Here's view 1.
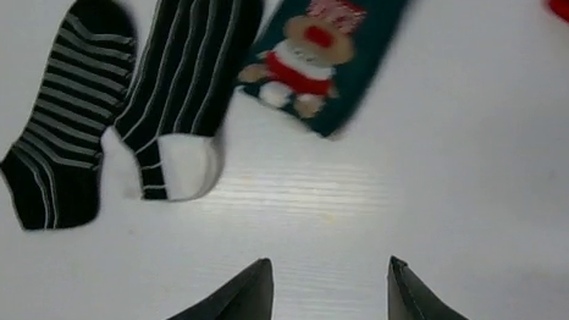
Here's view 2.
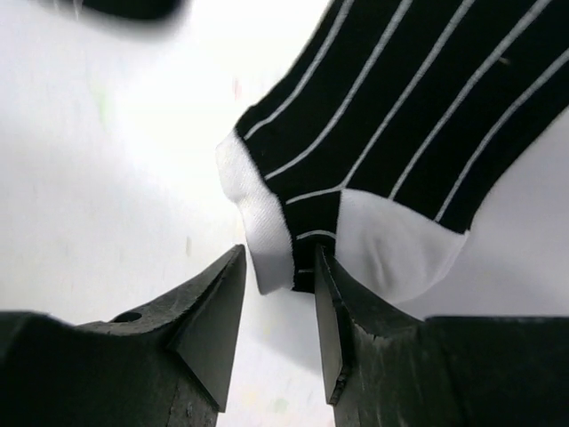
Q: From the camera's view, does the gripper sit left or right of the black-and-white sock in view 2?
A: left
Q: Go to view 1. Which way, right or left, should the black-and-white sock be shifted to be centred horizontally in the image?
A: right
